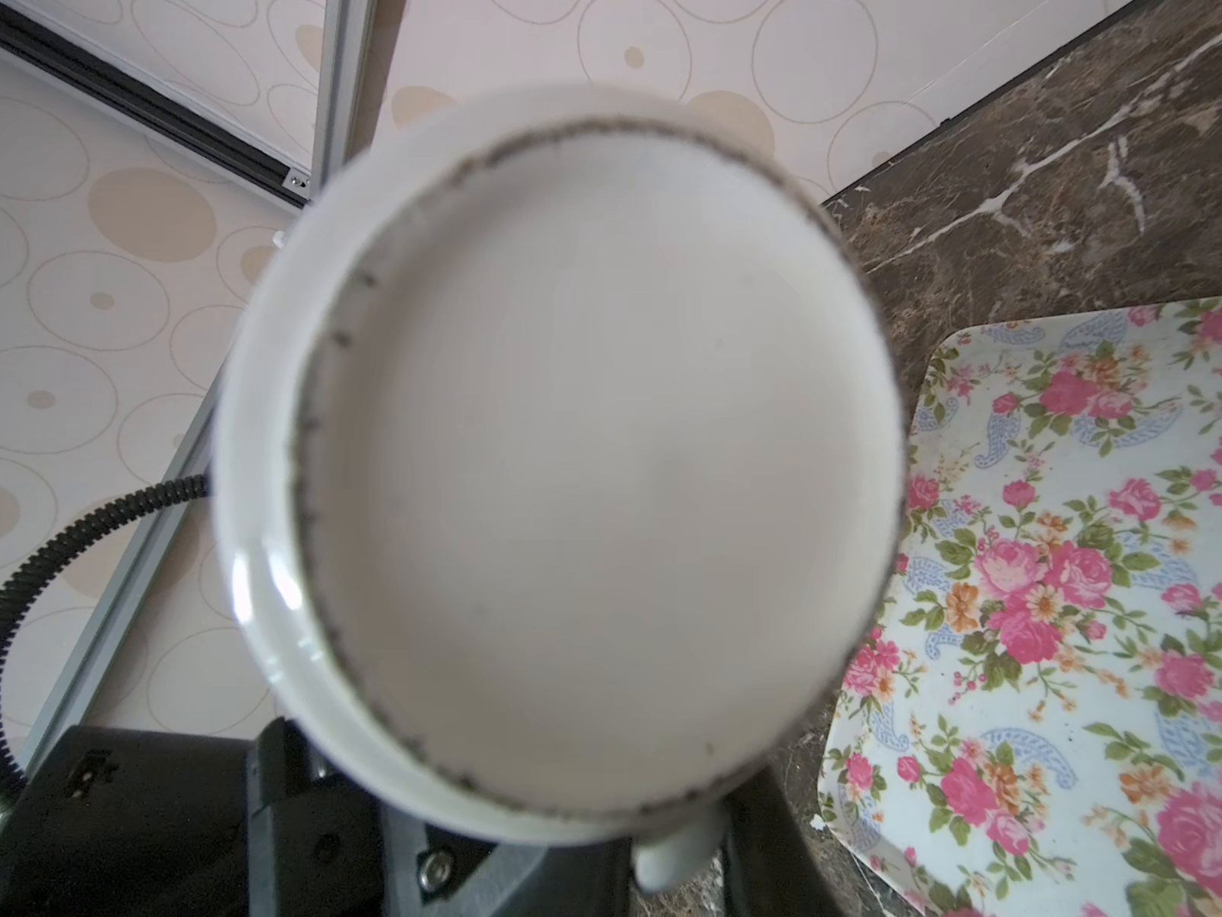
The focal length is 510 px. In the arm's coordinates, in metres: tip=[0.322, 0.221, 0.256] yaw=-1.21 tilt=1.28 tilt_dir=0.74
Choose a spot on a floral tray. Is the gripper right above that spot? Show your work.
Floral tray: pixel (1123, 727)
Where the gripper would land: (1111, 802)
Error right in the picture ≈ 0.015 m
Error up in the picture ≈ 0.024 m
Picture right, in the arm's axes = (cos(yaw), sin(yaw)) = (cos(-1.21), sin(-1.21)) = (0.353, -0.936)
Picture up, in the arm's axes = (-sin(yaw), cos(yaw)) = (0.936, 0.353)
Move = error right × picture right + error up × picture up = 0.015 × (0.353, -0.936) + 0.024 × (0.936, 0.353) = (0.028, -0.006) m
Target = tip + move = (0.322, 0.221) + (0.028, -0.006) = (0.350, 0.215) m
Distance to move = √(0.028² + (-0.006)²) = 0.029 m
Lined up (within 0.02 m)? 0.029 ≥ 0.02, so no
